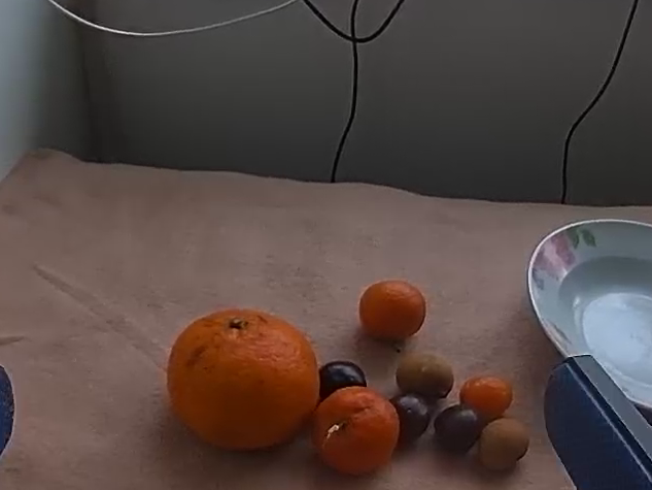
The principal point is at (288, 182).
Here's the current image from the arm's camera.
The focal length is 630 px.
Question: Relative to the camera, where is the small mandarin? Axes are x right, y down, z forward; units are inches.
Answer: (1.3, 4.4, 10.5)

